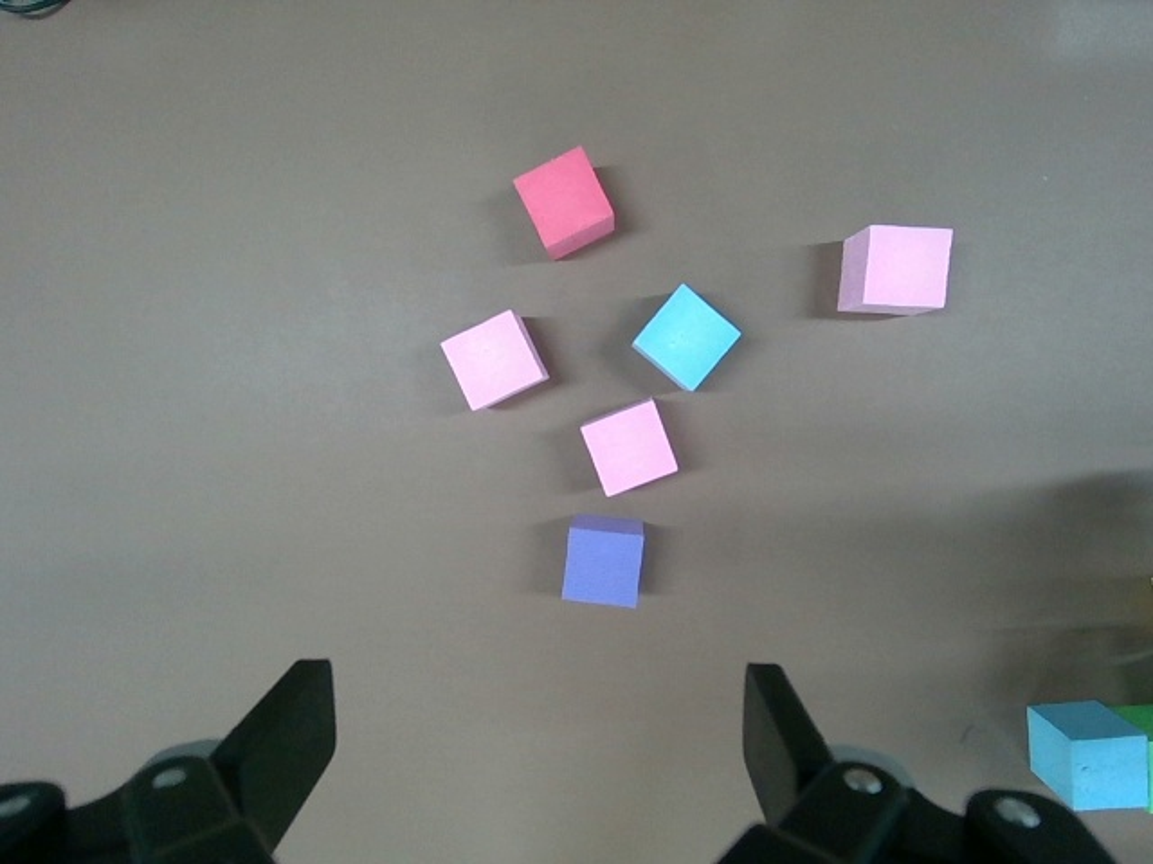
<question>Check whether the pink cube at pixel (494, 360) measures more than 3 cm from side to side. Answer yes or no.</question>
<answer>Yes</answer>
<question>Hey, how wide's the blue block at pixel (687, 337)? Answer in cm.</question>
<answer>6.0 cm</answer>
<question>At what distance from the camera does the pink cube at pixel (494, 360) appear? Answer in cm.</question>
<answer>55.6 cm</answer>
